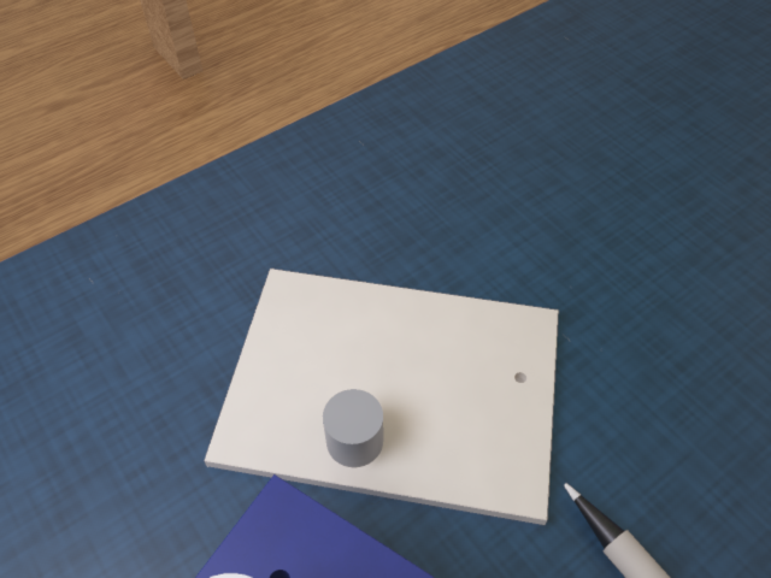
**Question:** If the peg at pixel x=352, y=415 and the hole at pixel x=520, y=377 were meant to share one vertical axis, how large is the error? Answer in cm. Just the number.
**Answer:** 11.3

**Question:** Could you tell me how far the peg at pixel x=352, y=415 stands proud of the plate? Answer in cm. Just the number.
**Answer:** 3.3

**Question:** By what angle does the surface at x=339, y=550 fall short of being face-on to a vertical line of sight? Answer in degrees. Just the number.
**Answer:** 0

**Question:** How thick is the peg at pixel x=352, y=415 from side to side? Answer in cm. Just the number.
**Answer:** 3.5

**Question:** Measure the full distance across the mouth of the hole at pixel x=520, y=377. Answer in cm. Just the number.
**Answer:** 0.8

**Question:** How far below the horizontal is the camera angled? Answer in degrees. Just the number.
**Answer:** 54

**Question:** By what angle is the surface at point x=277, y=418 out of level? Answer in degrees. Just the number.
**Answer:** 0

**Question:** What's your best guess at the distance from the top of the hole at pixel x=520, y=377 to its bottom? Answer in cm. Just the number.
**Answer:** 0.7

